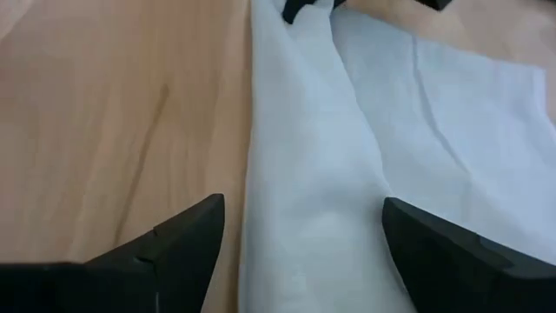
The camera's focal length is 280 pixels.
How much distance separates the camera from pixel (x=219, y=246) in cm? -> 9.9 centimetres
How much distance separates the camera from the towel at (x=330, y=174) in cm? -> 11.8 centimetres
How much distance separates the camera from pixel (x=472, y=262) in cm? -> 6.4 centimetres
